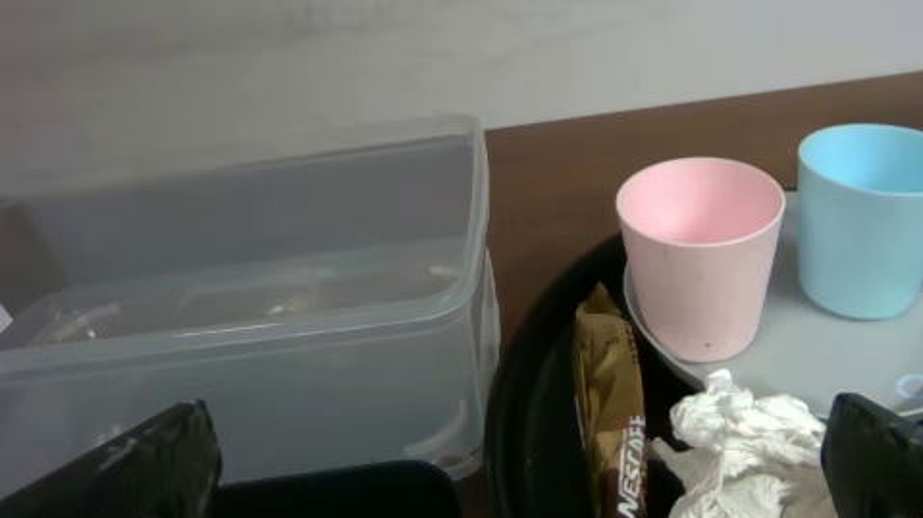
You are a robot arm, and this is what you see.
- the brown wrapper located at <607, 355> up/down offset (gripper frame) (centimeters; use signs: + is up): -12.2
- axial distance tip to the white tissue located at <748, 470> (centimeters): 9.0
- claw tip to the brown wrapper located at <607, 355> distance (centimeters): 21.1
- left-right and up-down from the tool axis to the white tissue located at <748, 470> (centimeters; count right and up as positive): (8.0, -11.1)
